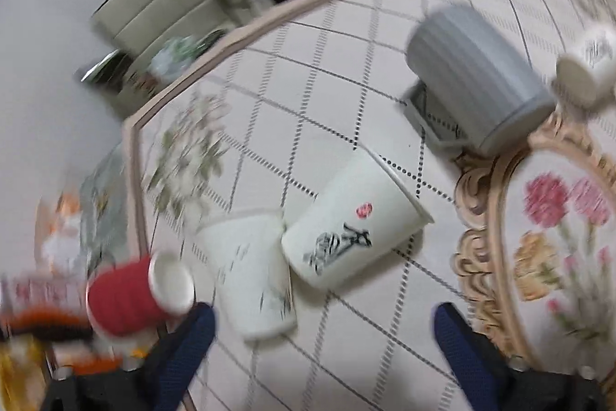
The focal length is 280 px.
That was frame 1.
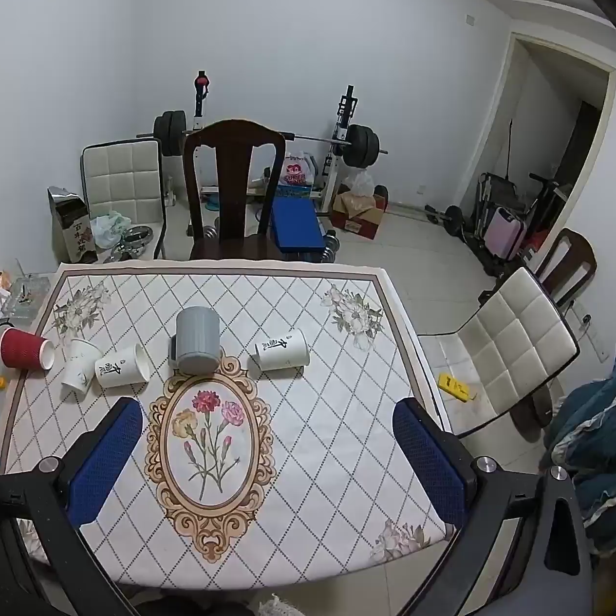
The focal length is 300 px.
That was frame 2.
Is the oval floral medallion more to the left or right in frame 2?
left
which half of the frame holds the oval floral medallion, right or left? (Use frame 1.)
right
